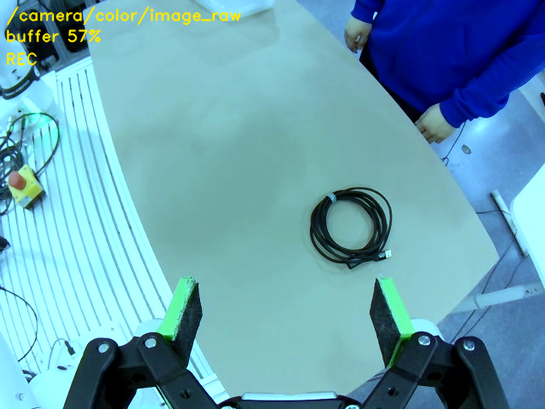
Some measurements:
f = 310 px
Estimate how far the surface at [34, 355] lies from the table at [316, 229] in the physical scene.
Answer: Best guess: 68.1 cm.
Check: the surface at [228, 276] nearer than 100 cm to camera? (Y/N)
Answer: Y.
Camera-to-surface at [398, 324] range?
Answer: Estimated at 10.1 cm.
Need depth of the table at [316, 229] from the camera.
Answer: Depth: 50.9 cm.
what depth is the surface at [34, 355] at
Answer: I'd say 48.5 cm.
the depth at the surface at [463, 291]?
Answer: The surface at [463, 291] sits about 50.5 cm away.
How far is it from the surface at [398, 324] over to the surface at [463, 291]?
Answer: I'd say 52.9 cm.
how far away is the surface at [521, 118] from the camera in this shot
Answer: Around 206.7 cm.
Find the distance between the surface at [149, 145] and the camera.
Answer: The depth is 53.9 cm.
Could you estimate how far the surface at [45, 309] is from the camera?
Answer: It's roughly 53.1 cm from the lens.
